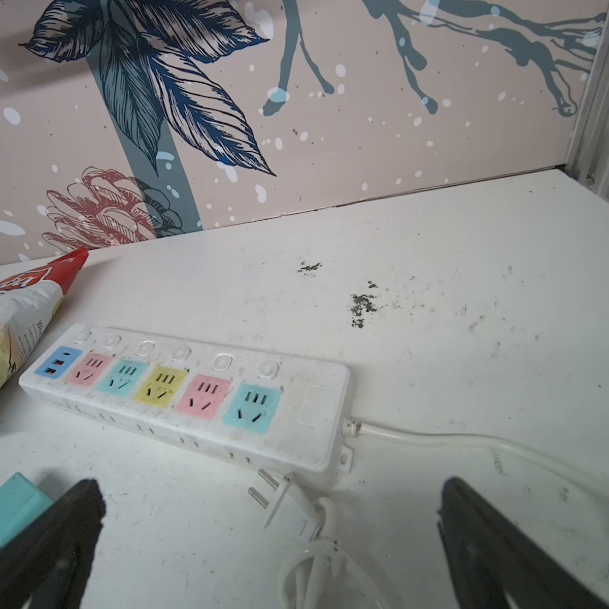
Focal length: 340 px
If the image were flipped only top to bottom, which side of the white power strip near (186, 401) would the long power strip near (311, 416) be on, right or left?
right
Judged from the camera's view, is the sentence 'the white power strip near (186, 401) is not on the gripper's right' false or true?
true
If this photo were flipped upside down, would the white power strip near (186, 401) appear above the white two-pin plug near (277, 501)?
no
